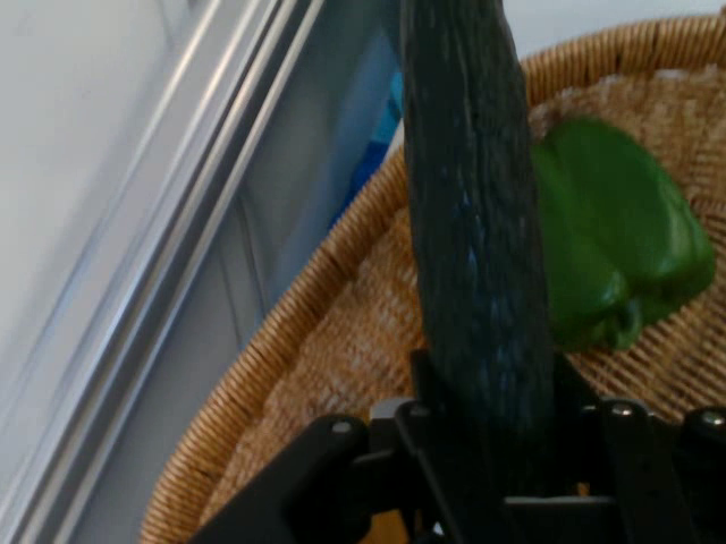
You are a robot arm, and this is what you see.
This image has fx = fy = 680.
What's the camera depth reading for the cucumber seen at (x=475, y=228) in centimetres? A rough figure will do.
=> 14 cm
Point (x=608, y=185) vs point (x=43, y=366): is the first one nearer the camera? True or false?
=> true
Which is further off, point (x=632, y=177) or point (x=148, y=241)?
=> point (x=148, y=241)
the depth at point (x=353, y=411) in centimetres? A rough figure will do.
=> 29 cm
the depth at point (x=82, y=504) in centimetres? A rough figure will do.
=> 43 cm
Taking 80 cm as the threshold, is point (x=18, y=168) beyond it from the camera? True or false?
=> false
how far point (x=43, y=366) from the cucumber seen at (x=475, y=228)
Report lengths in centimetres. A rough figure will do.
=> 36 cm
